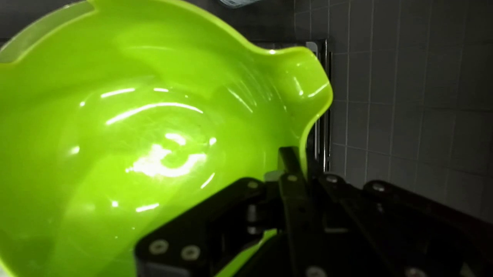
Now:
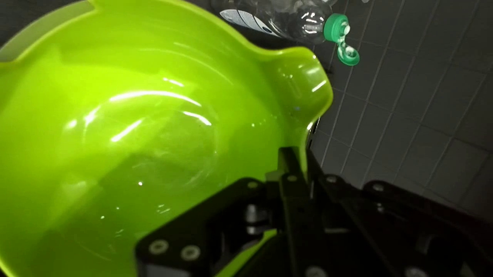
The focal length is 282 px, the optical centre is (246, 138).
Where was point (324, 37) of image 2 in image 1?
out of view
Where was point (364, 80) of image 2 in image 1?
[363, 32]
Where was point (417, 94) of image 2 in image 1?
[415, 21]
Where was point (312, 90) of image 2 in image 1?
moved
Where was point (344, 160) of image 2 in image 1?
[367, 118]
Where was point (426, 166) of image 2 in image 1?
[448, 85]
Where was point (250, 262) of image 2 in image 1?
on the gripper
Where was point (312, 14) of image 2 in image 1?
out of view
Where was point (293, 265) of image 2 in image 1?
on the gripper
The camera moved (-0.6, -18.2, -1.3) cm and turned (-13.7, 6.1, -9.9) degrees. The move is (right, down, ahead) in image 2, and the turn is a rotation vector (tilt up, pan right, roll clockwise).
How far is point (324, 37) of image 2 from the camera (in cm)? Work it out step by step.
Same point in image 1: out of view, so can't triangulate
Estimated depth ≈ 33.6 cm
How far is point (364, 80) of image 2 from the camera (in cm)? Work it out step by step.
Same point in image 1: (363, 32)
Lens distortion: small
Corrected for the turn = (363, 32) rotated by (13.7, -6.1, 9.9) degrees = (364, -25)
Shift in y = -25 - 80 = -105 px
Pixels from centre = -25 - 138 = -163 px
Depth = (focal length × move down - pixels from centre × move ahead) / shift = (282 × (-18.2) - (-163) × (-1.3)) / (-105) = (-5132.4 - 211.9) / (-105) = -5344.3 / (-105) = 50.9 cm
